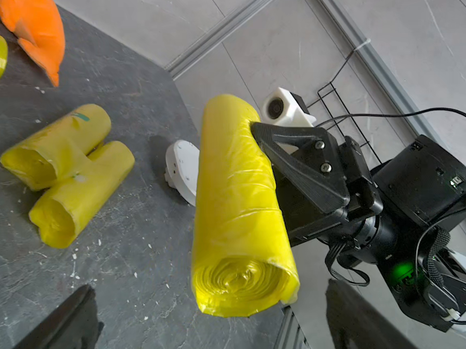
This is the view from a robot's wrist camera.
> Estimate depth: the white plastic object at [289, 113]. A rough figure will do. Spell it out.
twenty-six centimetres
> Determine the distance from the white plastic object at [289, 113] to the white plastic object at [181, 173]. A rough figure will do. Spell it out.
twenty-six centimetres
